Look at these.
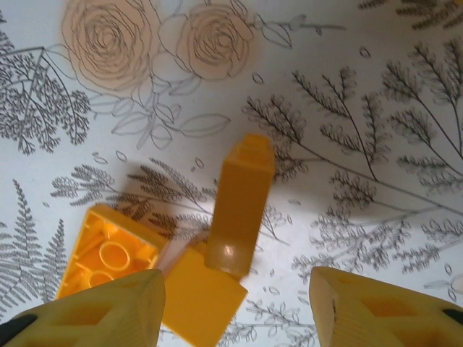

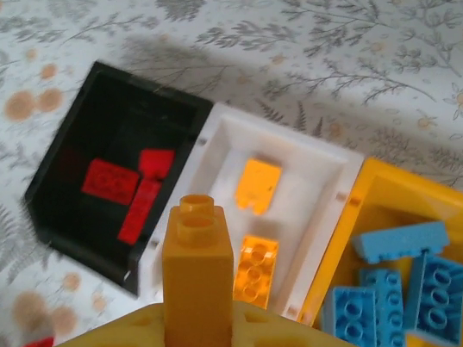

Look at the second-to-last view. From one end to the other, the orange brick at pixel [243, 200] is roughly 5.0 centimeters.
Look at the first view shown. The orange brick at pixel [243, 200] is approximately 1.5 centimeters in width.
